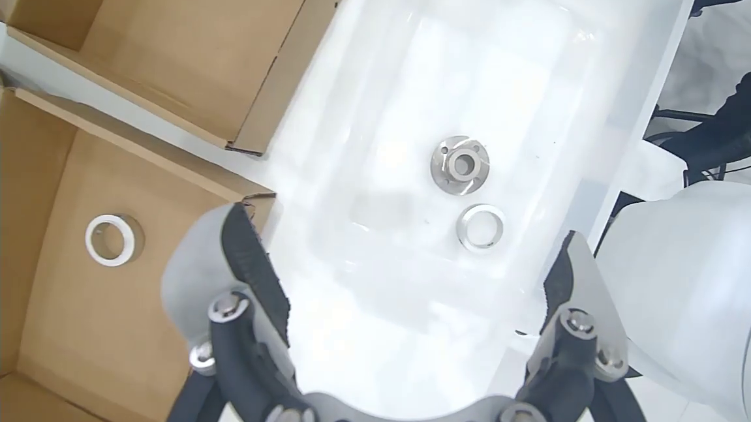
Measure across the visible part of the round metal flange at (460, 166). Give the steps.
Physical size ≈ 5.6 cm
Edge pixels: (460, 135), (460, 195)
Size in the image = 195 - 135 = 60 px
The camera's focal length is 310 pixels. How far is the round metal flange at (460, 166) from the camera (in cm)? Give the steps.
Depth = focal length × physical size / size in the image = 310 × 5.6 / 60 = 28.9 cm
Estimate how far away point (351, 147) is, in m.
0.297
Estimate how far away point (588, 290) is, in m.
0.095
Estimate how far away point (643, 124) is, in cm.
21.6
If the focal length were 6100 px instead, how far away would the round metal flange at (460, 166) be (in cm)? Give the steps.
Depth = focal length × physical size / size in the image = 6100 × 5.6 / 60 = 569.3 cm
